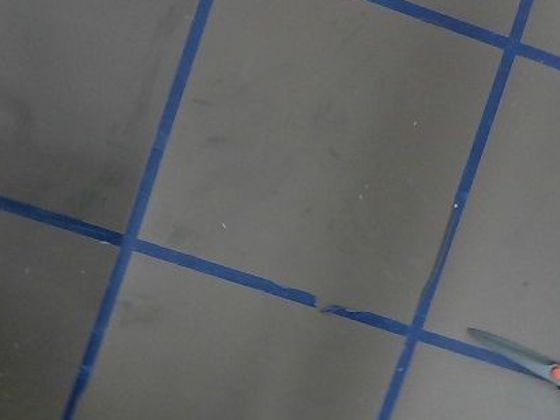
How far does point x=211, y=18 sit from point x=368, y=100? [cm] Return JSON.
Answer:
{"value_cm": 13.5}
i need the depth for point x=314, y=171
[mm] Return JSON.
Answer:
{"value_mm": 495}
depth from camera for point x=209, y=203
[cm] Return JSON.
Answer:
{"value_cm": 49.0}
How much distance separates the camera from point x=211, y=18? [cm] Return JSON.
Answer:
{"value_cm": 48.1}
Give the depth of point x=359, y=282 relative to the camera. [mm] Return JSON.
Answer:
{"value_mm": 503}
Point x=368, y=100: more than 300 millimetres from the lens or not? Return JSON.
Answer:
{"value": true}
